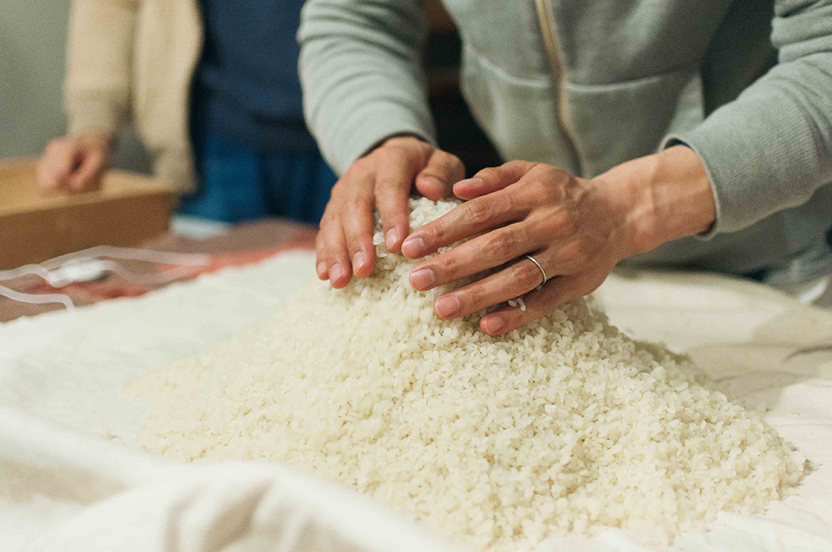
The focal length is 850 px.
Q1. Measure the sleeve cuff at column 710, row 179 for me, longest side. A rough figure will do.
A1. 10cm

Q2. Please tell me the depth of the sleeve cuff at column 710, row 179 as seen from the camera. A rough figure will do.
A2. 76cm

